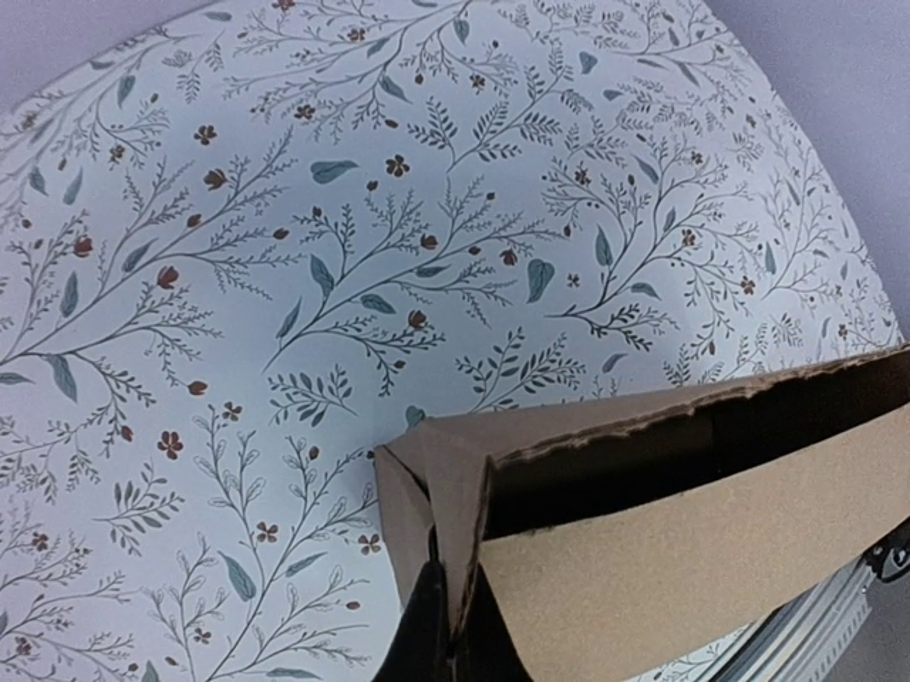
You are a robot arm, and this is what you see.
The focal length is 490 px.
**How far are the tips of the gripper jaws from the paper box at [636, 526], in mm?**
Estimated at 52 millimetres.

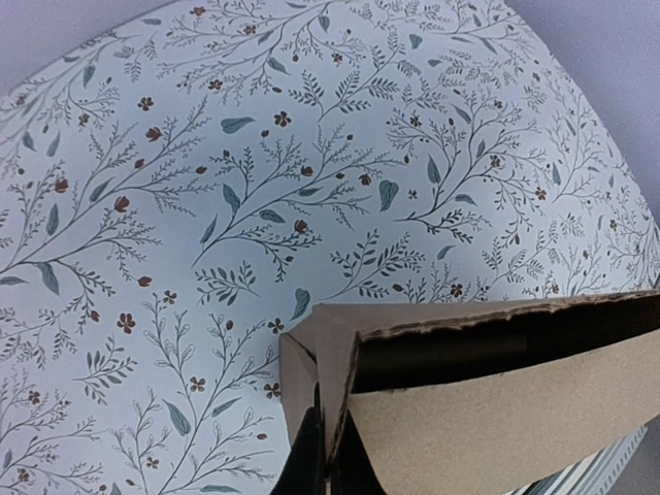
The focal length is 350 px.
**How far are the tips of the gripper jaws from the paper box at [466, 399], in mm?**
Estimated at 51 millimetres.

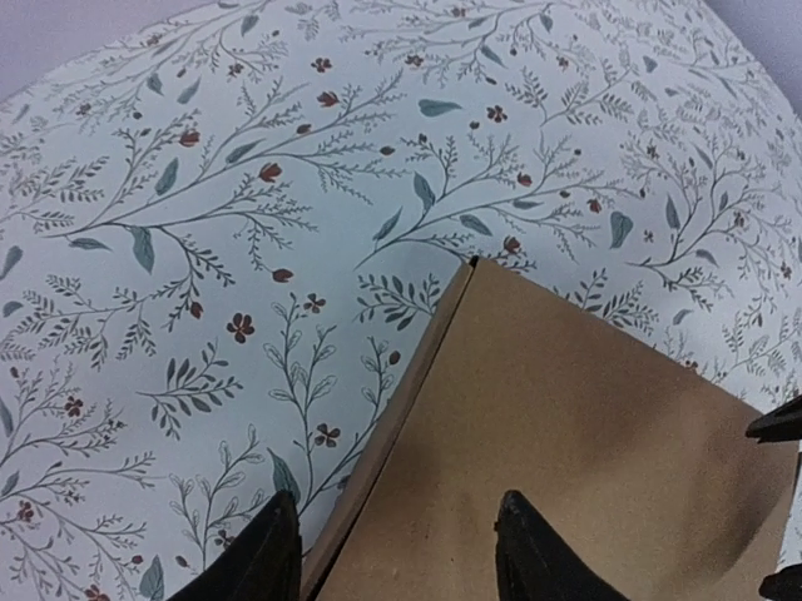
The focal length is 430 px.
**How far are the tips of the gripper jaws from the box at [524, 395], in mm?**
Estimated at 92 millimetres.

